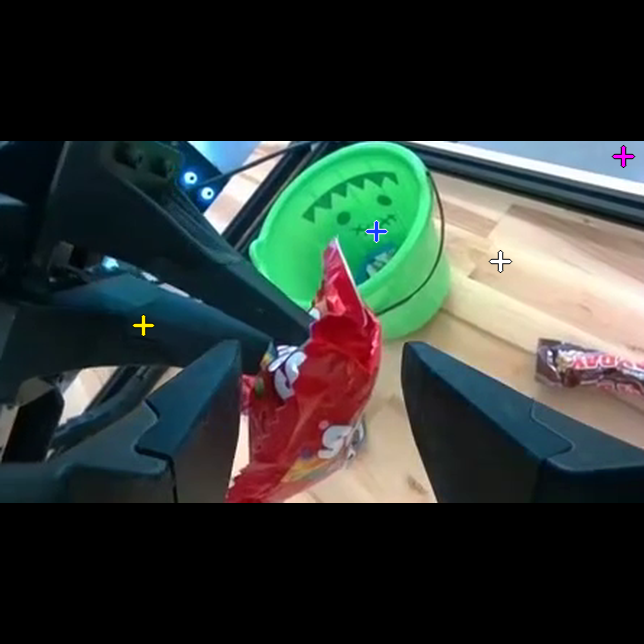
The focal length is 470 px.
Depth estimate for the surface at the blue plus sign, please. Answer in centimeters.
49.3
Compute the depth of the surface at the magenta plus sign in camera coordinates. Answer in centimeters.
131.7
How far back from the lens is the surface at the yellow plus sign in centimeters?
11.9
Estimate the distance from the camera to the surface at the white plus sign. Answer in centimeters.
44.6
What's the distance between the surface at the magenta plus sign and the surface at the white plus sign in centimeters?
116.7
